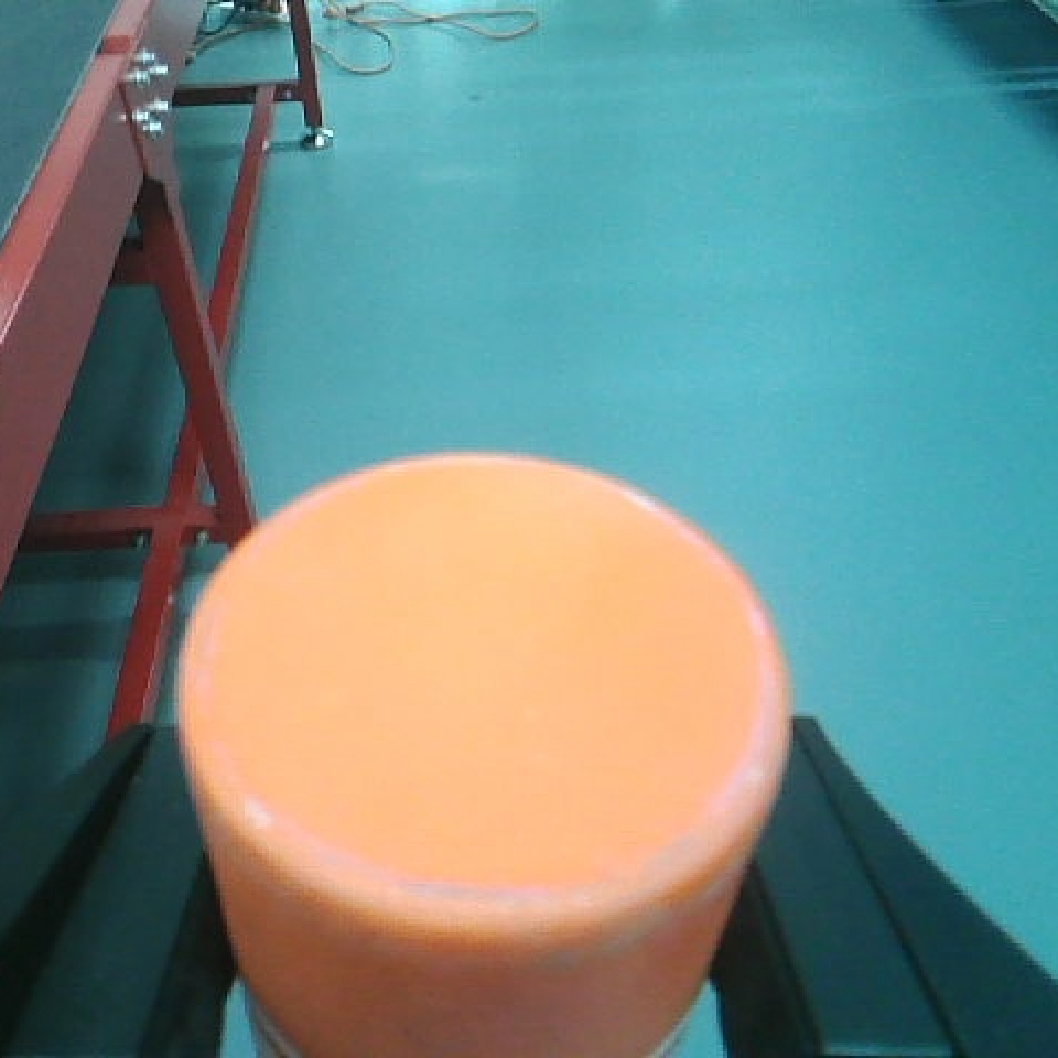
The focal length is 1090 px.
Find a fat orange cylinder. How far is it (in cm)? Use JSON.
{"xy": [481, 660], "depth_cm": 9.7}
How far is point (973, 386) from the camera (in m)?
1.761
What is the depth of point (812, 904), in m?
0.093
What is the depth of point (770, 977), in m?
0.090
